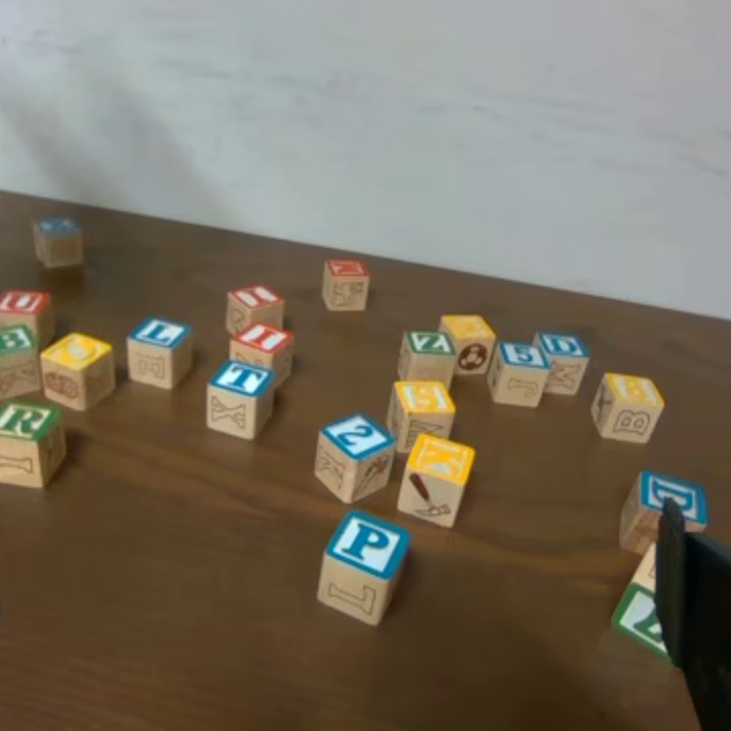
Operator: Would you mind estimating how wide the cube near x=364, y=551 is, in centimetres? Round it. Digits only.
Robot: 3
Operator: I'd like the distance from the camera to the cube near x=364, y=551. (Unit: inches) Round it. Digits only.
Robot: 11
